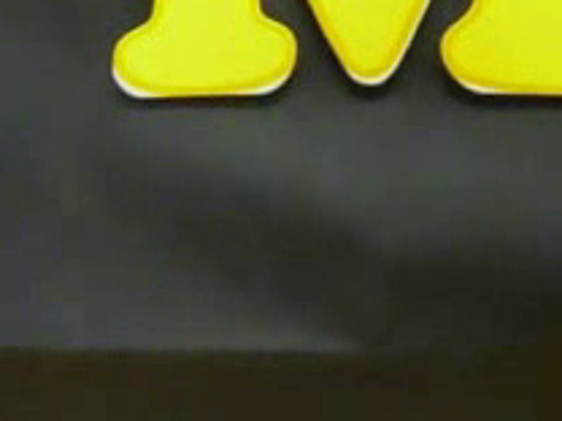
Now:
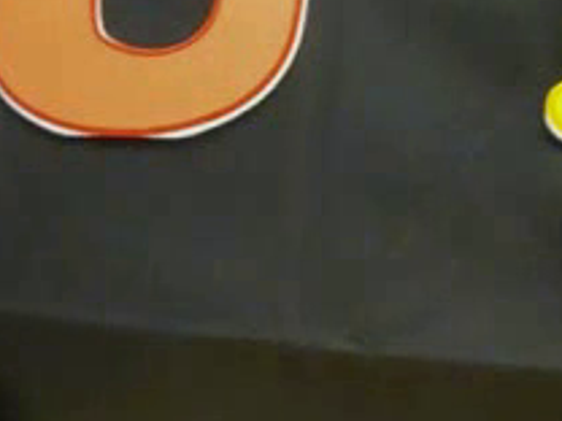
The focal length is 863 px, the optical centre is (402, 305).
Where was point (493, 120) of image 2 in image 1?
[67, 81]
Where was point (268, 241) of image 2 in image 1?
out of view
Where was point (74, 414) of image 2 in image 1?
out of view
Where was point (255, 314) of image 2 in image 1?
out of view
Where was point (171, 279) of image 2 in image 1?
out of view
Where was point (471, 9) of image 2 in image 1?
out of view
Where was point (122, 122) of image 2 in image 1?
out of view
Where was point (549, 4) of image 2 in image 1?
out of view
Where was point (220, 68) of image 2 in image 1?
out of view
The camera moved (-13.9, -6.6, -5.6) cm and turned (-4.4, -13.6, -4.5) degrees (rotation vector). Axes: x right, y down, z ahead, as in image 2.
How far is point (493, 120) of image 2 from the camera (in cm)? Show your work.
Same point in image 1: (67, 81)
Lens distortion: too large to triangulate
Depth by eye ~ 54.9 cm
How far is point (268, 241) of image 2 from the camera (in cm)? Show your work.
Same point in image 1: out of view, so can't triangulate
Depth by eye ~ 58.0 cm
